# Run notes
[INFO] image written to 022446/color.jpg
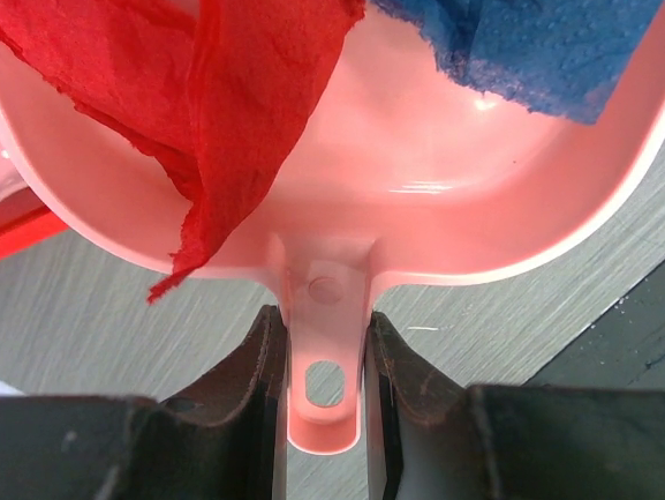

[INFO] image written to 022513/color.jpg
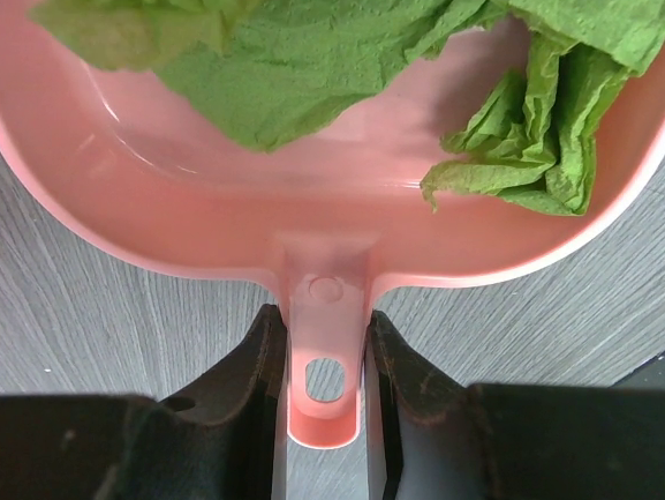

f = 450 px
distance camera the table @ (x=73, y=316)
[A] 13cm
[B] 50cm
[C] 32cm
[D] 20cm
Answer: [D] 20cm
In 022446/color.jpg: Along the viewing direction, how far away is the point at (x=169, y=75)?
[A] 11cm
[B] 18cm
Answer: [A] 11cm
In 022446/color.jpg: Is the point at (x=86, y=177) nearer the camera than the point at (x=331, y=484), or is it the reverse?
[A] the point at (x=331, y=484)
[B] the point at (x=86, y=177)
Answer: [B] the point at (x=86, y=177)
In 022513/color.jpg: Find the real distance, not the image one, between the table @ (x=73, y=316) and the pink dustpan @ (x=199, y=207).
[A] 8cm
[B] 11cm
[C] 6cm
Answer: [B] 11cm
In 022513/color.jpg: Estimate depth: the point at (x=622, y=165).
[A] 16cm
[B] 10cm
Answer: [B] 10cm
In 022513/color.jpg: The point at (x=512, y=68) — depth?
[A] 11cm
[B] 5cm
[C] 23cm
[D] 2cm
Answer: [A] 11cm
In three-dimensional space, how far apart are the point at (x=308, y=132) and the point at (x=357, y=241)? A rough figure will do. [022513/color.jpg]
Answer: 3cm
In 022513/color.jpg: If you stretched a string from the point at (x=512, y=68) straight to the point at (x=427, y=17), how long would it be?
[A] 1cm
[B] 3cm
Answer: [B] 3cm
